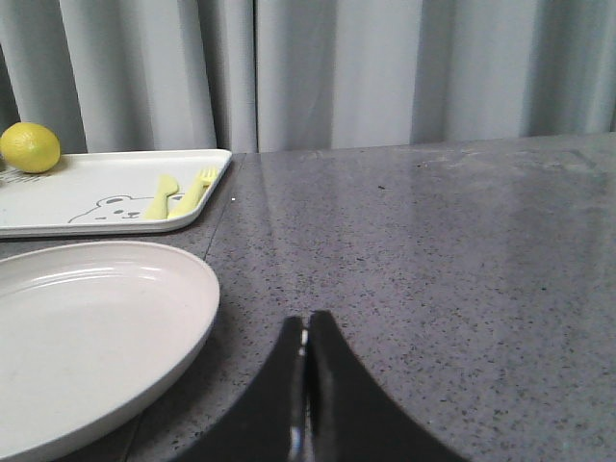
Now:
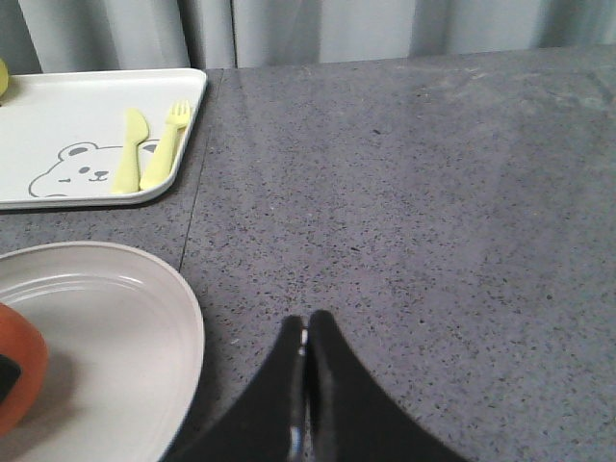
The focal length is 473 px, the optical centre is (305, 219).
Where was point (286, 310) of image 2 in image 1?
[295, 298]
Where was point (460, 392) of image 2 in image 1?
[460, 351]
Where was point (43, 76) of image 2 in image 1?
[88, 155]
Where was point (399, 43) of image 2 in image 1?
[401, 132]
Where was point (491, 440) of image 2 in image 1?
[491, 384]
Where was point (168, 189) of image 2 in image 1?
[193, 222]
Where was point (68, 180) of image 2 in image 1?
[104, 218]
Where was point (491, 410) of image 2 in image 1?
[490, 363]
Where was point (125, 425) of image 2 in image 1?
[140, 374]
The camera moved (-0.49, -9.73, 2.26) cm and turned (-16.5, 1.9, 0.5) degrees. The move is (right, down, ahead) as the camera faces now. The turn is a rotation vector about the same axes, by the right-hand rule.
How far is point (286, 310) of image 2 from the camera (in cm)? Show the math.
Match in image 1: (295, 298)
Lens distortion: small
Without the rotation = (295, 298) rotated by (16.5, -1.9, -0.5) degrees = (279, 161)
Parallax in y = 161 − 310 = -149 px
Pixels from centre = 161 − 219 = -58 px
Depth = (focal length × move down − pixels from centre × move ahead) ÷ parallax = (473 × (-9.73) − (-58) × 2.26) ÷ (-149) = (-4602.29 − (-131.08)) ÷ (-149) = -4471.21 ÷ (-149) = 30.0 cm
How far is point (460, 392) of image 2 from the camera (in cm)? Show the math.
Match in image 1: (460, 351)
Lens distortion: small
Without the rotation = (460, 351) rotated by (16.5, -1.9, -0.5) degrees = (438, 210)
Parallax in y = 210 − 392 = -182 px
Pixels from centre = 210 − 219 = -9 px
Depth = (focal length × move down − pixels from centre × move ahead) ÷ parallax = (473 × (-9.73) − (-9) × 2.26) ÷ (-182) = (-4602.29 − (-20.34)) ÷ (-182) = -4581.95 ÷ (-182) = 25.2 cm
